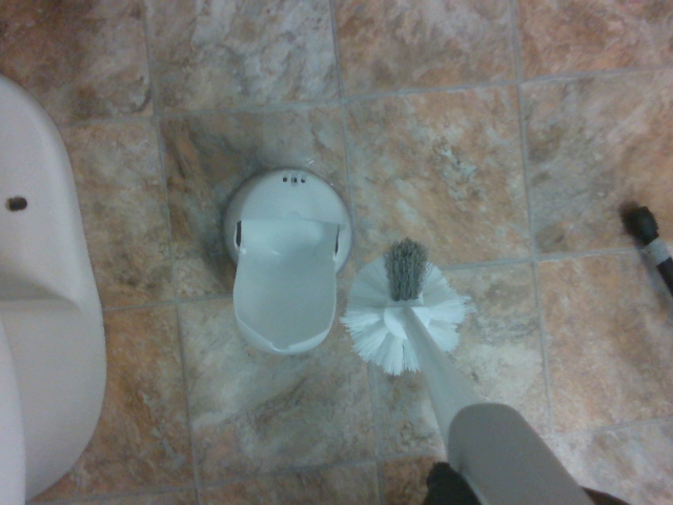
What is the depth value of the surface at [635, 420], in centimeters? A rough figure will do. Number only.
65
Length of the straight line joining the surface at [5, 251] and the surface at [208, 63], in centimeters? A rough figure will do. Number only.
25
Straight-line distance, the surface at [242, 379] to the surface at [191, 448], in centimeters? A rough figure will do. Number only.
8
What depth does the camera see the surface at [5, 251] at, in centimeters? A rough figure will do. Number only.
56
